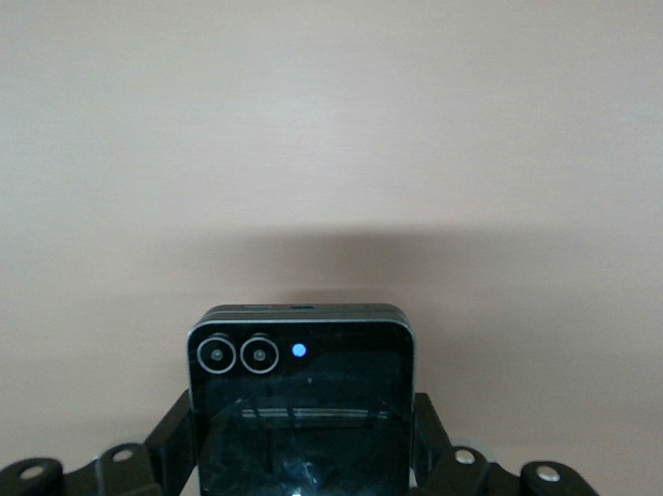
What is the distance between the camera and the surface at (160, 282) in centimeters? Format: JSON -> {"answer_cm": 21.0}
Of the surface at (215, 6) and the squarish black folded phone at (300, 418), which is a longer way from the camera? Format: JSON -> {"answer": "surface at (215, 6)"}
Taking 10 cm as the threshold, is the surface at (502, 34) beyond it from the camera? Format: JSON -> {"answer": true}
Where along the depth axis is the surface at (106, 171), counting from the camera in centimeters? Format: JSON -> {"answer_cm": 20.2}
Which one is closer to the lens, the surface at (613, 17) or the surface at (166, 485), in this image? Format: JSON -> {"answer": "surface at (166, 485)"}
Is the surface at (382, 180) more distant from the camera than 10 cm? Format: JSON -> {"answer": true}
